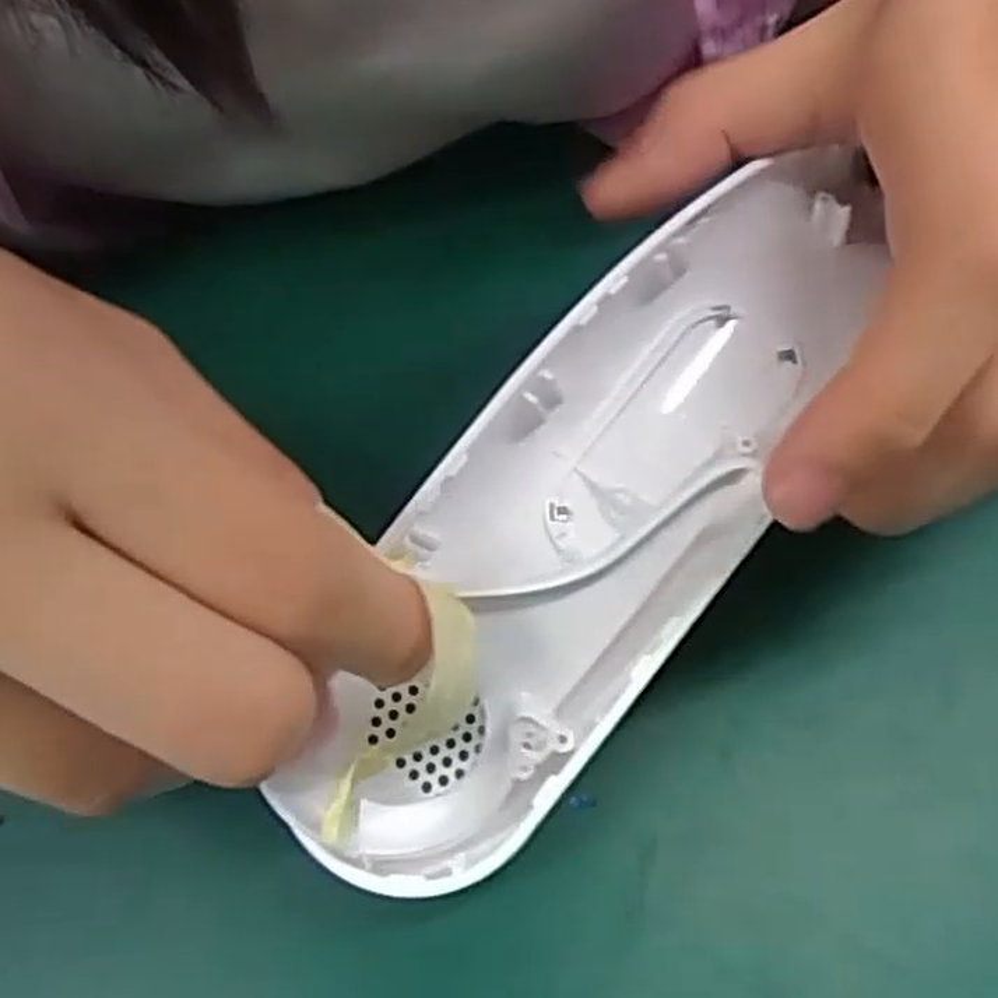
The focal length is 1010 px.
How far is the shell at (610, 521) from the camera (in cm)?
18.5
